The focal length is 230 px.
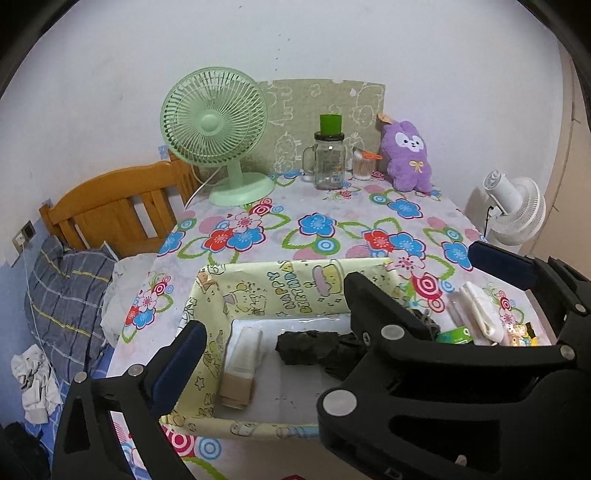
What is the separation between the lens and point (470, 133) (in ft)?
1.76

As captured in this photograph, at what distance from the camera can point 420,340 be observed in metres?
0.06

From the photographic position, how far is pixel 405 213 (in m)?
0.46

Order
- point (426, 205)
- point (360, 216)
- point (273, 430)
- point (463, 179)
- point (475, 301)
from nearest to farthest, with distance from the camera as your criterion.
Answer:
1. point (273, 430)
2. point (475, 301)
3. point (360, 216)
4. point (426, 205)
5. point (463, 179)

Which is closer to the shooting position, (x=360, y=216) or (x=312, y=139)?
(x=360, y=216)

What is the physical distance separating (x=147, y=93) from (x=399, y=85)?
0.74 m

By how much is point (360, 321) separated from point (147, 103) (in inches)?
30.14

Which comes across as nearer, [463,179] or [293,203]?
[293,203]

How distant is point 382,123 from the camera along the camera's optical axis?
0.55m

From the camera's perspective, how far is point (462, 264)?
1.104 feet

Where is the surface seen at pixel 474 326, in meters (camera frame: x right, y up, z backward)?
(0.223, -0.086, -0.215)

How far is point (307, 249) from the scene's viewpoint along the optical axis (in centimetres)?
38.6

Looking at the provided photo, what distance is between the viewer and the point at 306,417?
18.5 cm

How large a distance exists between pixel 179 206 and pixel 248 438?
29.53 inches

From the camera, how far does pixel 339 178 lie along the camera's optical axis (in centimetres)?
52.7

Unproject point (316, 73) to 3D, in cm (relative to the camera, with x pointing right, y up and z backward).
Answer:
(4.9, 49.5, -45.7)

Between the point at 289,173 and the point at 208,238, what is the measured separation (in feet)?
1.14
